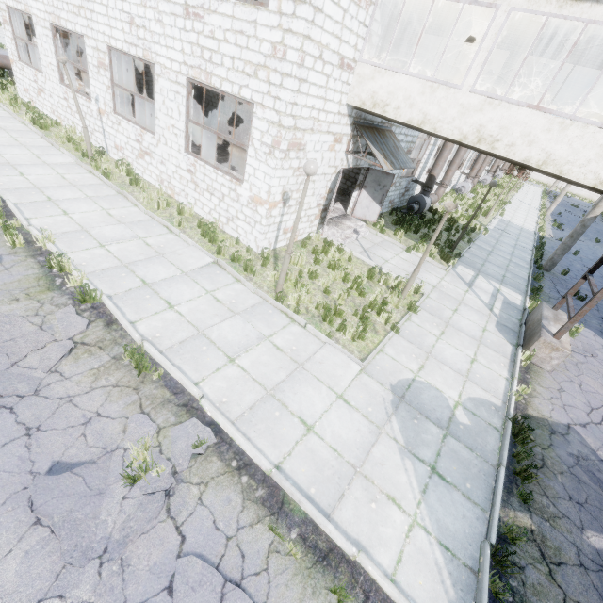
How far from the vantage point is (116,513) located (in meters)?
3.71

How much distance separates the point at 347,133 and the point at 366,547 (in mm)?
10665

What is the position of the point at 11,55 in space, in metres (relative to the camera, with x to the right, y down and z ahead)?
(-14.80, -12.59, 15.41)

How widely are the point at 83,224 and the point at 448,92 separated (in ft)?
33.7

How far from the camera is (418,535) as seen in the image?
439cm

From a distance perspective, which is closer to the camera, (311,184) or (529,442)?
(529,442)

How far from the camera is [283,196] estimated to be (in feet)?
29.8

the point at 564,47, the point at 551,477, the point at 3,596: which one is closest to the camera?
the point at 3,596

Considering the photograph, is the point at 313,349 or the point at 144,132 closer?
the point at 313,349

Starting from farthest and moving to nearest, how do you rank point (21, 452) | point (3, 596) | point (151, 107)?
point (151, 107) → point (21, 452) → point (3, 596)

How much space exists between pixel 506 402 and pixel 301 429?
5216 mm

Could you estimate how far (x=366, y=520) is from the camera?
4.37 meters

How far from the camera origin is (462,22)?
9461 millimetres

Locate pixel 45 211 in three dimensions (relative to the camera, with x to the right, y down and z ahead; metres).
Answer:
(-7.19, -2.53, 8.48)

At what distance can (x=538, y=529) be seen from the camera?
4.91 meters

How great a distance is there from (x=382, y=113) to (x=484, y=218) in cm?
1851

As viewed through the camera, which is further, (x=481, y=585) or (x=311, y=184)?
(x=311, y=184)

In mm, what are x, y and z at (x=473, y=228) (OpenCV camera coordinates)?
(10569, -4488, 18531)

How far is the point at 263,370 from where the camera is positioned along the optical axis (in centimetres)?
603

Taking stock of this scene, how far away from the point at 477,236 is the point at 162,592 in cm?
2057

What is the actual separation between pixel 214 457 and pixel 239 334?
2.63 metres

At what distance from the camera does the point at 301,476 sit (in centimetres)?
462

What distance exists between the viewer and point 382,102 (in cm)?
841
